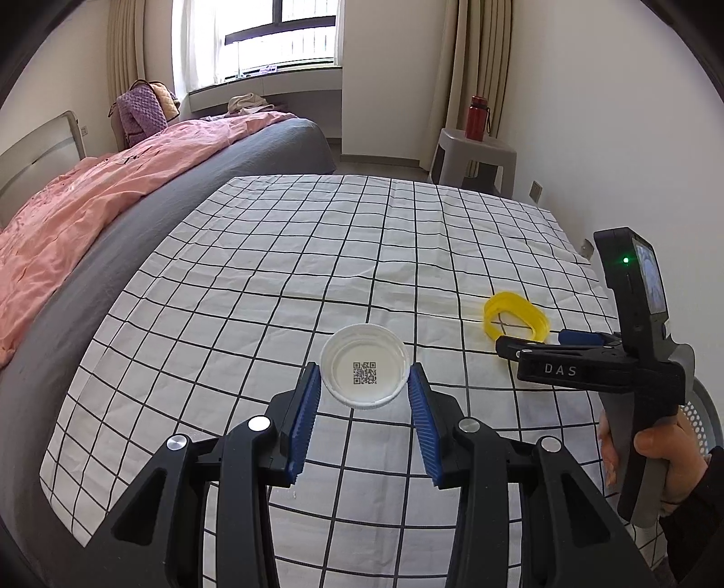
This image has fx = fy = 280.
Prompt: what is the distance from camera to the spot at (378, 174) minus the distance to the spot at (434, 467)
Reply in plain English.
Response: 159.5 centimeters.

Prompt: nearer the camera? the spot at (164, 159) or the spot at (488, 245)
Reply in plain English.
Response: The spot at (488, 245) is nearer.

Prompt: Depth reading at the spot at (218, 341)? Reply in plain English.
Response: I'd say 24.0 centimeters.

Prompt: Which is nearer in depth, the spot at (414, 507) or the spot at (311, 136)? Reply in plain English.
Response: The spot at (414, 507), I think.

